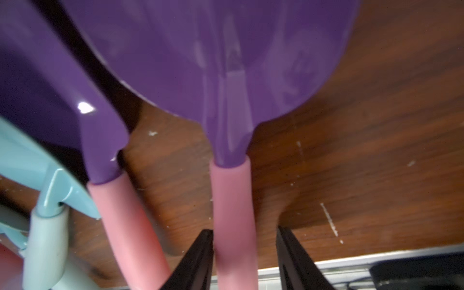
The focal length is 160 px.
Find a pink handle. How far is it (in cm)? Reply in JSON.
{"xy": [231, 180], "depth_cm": 7.2}
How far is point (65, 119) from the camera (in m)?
0.074
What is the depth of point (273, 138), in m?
0.073
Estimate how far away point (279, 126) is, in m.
0.070
